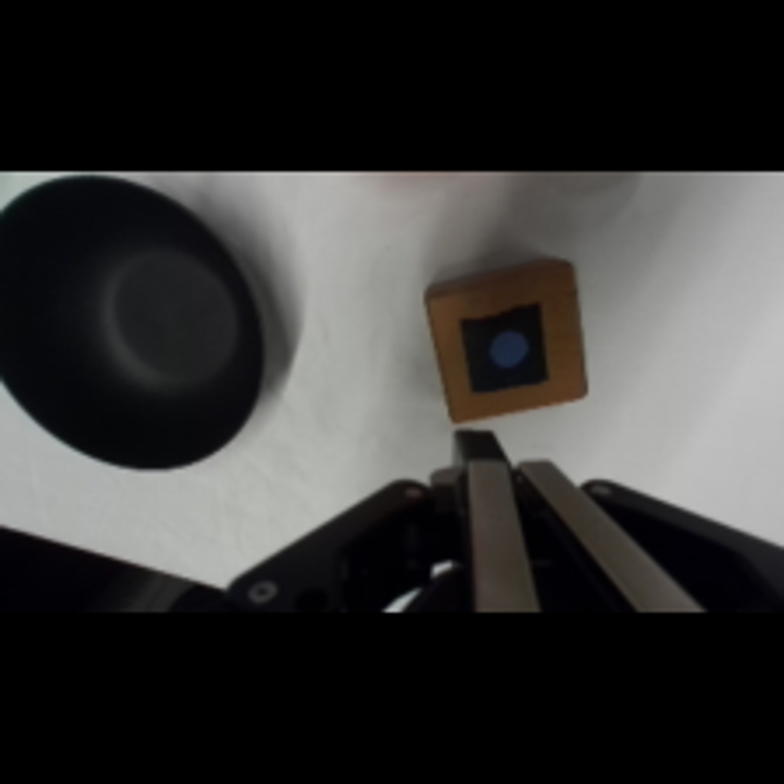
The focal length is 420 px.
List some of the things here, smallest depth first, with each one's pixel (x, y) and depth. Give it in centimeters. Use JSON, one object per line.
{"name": "wooden block", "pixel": [509, 341], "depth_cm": 24.3}
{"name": "black bowl", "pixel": [131, 334], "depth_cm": 30.2}

